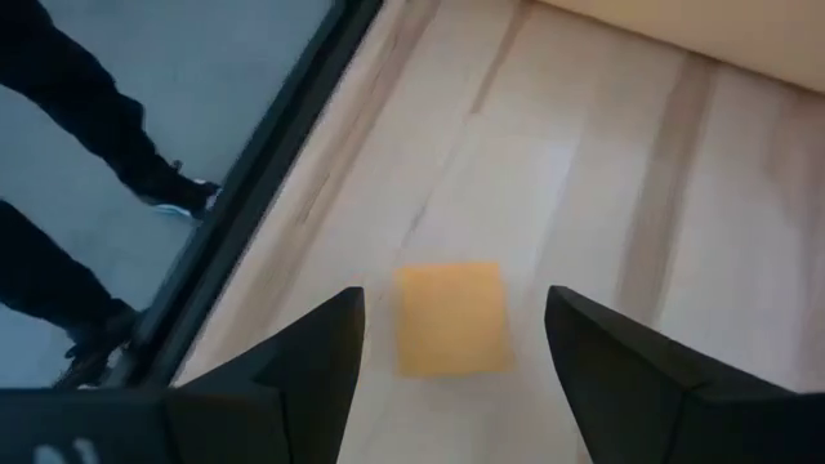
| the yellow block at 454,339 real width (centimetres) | 3.7 |
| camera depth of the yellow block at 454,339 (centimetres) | 14.2 |
